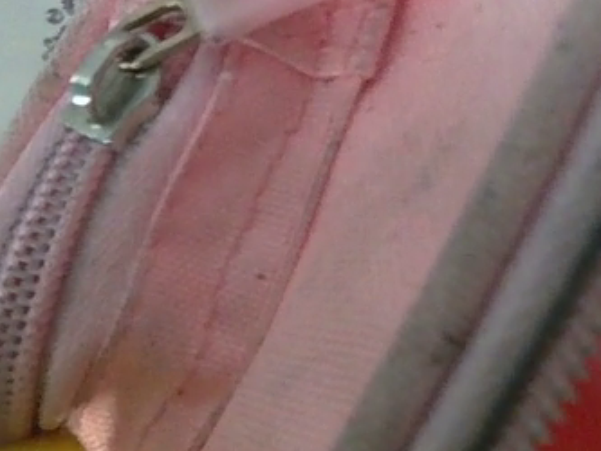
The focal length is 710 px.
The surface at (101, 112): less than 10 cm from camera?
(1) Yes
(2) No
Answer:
(1)
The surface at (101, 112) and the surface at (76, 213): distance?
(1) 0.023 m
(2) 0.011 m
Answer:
(2)
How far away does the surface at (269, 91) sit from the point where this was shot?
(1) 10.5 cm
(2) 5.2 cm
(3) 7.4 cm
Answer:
(3)
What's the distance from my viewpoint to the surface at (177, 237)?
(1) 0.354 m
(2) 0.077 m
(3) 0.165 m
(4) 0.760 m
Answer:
(2)
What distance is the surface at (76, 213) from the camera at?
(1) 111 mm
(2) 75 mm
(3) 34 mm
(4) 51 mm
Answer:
(2)
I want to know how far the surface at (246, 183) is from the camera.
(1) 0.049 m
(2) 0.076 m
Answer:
(2)
